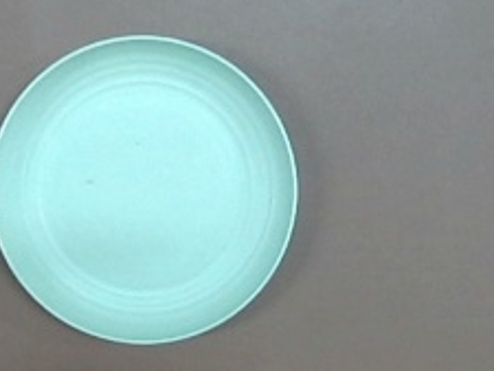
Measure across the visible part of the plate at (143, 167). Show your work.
Actual size ≈ 22.6 cm
Opposite edges: (142, 36), (142, 343)
Size in the image = 343 − 36 = 307 px
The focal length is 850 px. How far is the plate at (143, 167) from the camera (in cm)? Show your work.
Distance from the camera = focal length × actual size ÷ size in the image = 850 × 22.6 ÷ 307 = 62.6 cm
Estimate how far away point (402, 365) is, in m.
0.680
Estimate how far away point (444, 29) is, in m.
0.615
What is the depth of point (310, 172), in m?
0.641
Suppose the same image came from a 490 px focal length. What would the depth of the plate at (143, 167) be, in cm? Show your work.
Distance from the camera = focal length × actual size ÷ size in the image = 490 × 22.6 ÷ 307 = 36.1 cm
